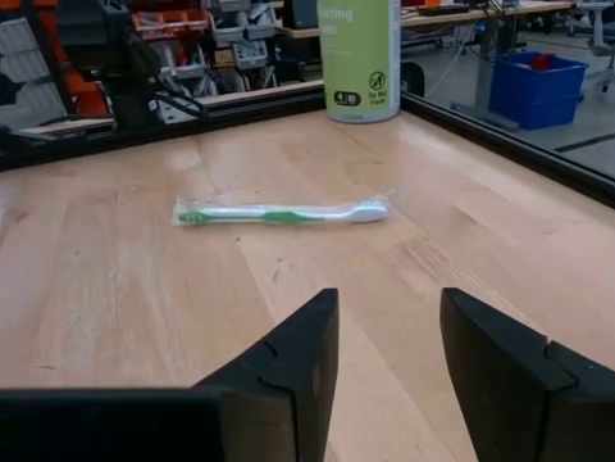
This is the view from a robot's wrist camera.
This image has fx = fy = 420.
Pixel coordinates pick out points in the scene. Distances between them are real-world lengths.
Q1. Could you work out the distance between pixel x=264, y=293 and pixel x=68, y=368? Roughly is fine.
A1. From pixel x=264, y=293 to pixel x=68, y=368 it is 12 cm.

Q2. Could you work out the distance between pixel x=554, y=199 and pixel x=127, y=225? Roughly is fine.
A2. From pixel x=554, y=199 to pixel x=127, y=225 it is 39 cm.

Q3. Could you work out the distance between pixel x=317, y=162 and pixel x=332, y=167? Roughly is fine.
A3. From pixel x=317, y=162 to pixel x=332, y=167 it is 2 cm.

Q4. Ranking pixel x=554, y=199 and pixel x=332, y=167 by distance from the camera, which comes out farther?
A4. When pixel x=554, y=199 and pixel x=332, y=167 are compared by camera distance, the farther is pixel x=332, y=167.

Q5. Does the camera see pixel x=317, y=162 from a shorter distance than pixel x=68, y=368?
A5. no

